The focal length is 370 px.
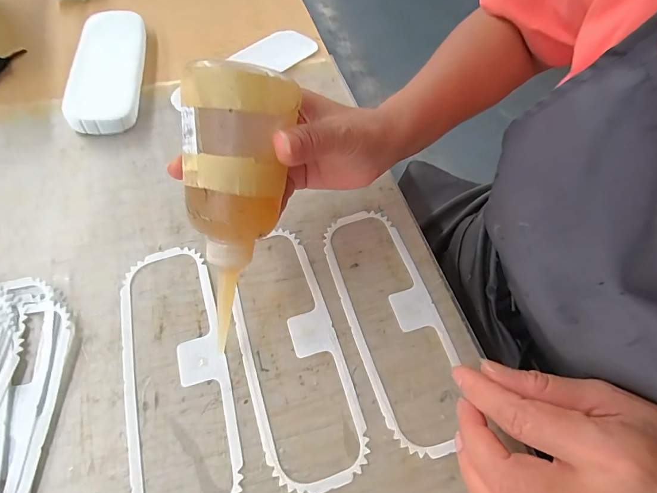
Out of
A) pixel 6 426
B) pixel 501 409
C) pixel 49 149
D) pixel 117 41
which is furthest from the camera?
pixel 117 41

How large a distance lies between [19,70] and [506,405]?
0.563m

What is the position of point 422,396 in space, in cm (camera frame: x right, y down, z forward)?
(6.6, 10.5, 25.6)

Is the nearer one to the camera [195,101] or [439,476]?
[195,101]

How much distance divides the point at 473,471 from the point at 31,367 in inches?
11.47

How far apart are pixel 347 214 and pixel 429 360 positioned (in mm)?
141

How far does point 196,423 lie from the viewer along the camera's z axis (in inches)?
9.52

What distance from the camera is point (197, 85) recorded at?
0.189 m

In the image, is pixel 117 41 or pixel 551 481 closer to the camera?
pixel 551 481

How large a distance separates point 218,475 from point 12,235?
26.0 cm

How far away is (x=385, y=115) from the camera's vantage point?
28.1 cm

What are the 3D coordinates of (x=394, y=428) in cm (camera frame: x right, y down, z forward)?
(4.4, 12.1, 24.3)

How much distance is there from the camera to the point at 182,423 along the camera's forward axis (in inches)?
9.53

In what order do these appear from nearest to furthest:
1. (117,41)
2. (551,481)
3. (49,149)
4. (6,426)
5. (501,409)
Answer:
(551,481)
(501,409)
(6,426)
(49,149)
(117,41)

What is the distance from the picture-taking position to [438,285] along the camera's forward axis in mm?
299

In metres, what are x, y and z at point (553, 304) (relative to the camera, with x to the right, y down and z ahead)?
(0.142, 0.037, 0.234)

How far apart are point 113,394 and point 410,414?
0.202m

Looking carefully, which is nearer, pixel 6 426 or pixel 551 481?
pixel 551 481

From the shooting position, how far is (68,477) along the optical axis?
8.75 inches

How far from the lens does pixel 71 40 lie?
44.9 centimetres

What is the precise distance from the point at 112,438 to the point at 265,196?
7.31 inches

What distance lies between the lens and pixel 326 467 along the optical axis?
0.231 m

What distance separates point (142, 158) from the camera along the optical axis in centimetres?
35.4
